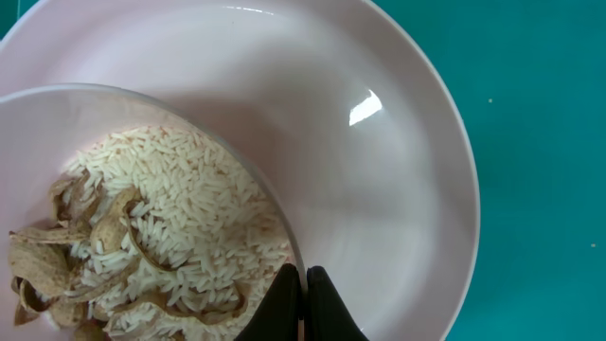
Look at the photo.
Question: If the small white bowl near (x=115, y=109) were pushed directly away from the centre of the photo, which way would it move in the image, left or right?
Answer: left

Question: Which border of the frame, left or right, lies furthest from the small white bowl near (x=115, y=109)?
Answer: right

